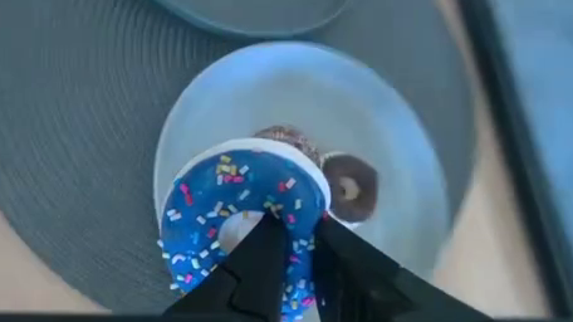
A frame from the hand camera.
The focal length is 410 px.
**Are the camera and the surface at [500, 301] separated by more than 47 centimeters?**
no

**The plate at [402, 174] and the surface at [207, 233]: which of them is farther from the lens?**
plate at [402, 174]

**Which one is closer up, the surface at [530, 215] or the surface at [70, 240]?**
surface at [70, 240]

**how far away is the surface at [167, 237] from the plate at [402, 174]
Answer in cm. Just the number.**
22.8

**Can you tell how far the surface at [261, 209] is from the camera (cm)? Just the number.**
10.1

**Work out how far the surface at [463, 258] is from the camera's viewpoint. Answer in cm. Just the number.**
31.5

**If I'm looking through this camera, how far away is the surface at [167, 237] (cm)? Just the number.**
10.4

**How far from the surface at [463, 258] is the surface at [500, 301] (cm)? Just the number.**
4.4

